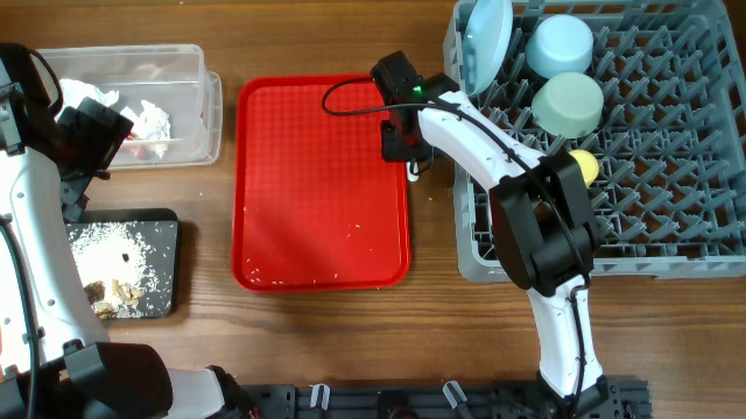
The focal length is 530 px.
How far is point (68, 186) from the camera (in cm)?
61.4
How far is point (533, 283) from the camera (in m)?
0.54
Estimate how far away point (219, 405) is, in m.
0.66
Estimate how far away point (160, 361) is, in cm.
48.5
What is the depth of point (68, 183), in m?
0.61
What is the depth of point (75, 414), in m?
0.43
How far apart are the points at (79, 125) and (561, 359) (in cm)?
62.9
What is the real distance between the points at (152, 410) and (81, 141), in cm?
31.0
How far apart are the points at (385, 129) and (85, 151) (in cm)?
43.7
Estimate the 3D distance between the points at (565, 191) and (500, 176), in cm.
6.5
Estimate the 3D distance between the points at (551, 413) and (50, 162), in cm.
64.2
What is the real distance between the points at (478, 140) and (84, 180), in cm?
45.4
